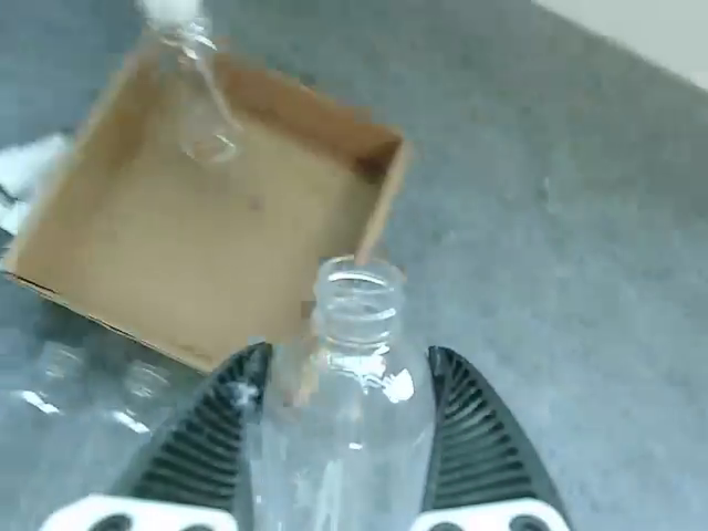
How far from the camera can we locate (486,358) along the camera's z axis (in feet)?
0.97

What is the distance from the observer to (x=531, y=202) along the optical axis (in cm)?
32.5

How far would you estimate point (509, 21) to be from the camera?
1.163 feet

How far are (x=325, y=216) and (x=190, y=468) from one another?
0.742 feet

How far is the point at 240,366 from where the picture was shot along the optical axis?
11.0cm

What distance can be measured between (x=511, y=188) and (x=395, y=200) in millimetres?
78

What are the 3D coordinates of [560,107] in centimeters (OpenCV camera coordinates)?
(13.4, -10.9, 34.5)

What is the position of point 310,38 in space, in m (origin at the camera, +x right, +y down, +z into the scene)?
(-0.037, -0.149, 0.327)

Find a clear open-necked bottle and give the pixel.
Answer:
[354, 387]

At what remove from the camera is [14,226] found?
0.858 ft

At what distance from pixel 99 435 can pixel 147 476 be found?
211mm

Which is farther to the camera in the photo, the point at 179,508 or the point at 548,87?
the point at 548,87

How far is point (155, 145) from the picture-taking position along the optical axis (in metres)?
0.29

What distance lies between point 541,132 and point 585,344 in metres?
0.14

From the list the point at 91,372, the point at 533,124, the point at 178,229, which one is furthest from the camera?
the point at 533,124

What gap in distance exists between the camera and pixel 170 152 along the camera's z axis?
0.29 metres

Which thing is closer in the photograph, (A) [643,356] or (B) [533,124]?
(A) [643,356]

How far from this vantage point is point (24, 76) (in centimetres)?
29.2
